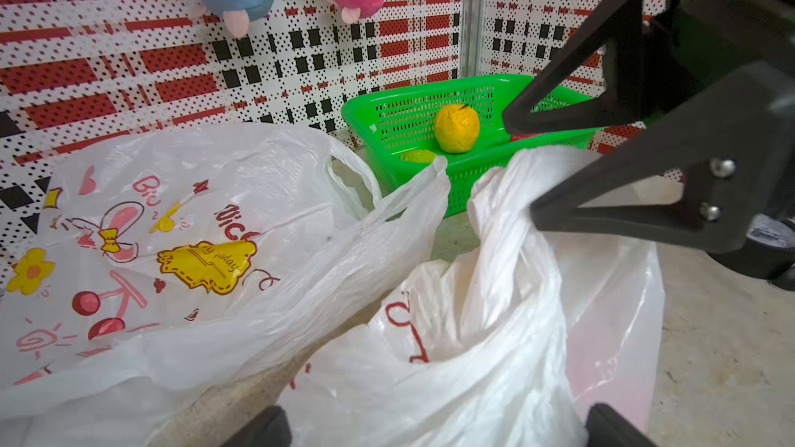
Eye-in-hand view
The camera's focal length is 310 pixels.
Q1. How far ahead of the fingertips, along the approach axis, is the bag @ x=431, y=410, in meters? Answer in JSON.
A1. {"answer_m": 0.005}

